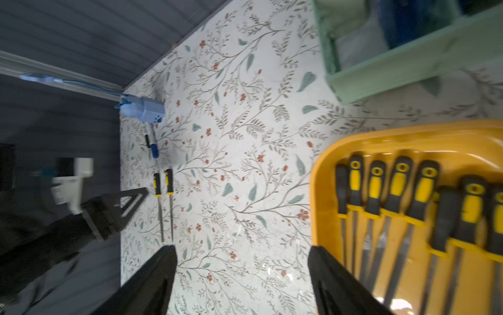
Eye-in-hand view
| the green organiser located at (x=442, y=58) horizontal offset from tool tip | right by 173 mm |
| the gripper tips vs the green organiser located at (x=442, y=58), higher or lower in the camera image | lower |
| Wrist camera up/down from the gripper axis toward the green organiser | up |
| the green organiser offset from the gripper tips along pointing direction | 111 mm |
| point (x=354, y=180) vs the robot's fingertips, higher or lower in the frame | higher |
